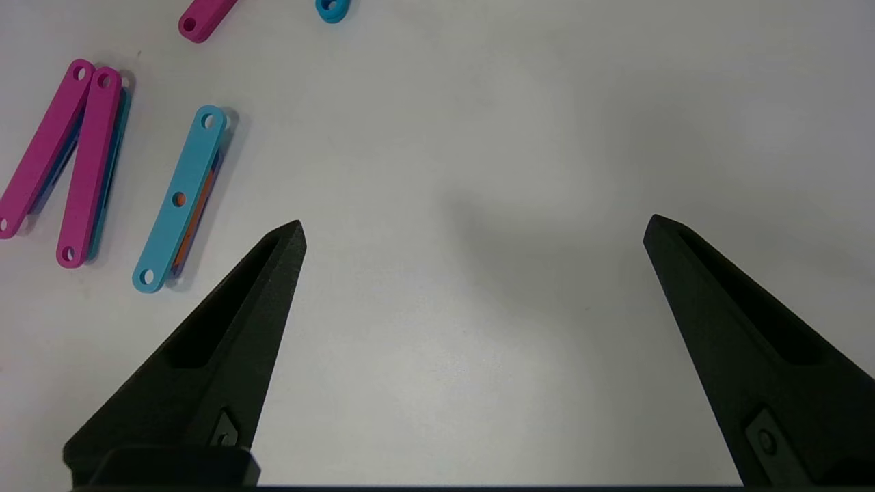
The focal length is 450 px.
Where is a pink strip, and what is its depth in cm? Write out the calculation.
Pixel: (104, 91)
Edges: (69, 267), (109, 67)
Apparent size = √((109 − 69)² + (267 − 67)²) = 204 px
Real size ≈ 12.8 cm
Distance = focal length × real size / apparent size = 450 × 12.8 / 204 = 28.2 cm
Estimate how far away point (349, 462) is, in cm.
24.4
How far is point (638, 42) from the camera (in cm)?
23.3
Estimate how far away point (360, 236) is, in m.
0.253
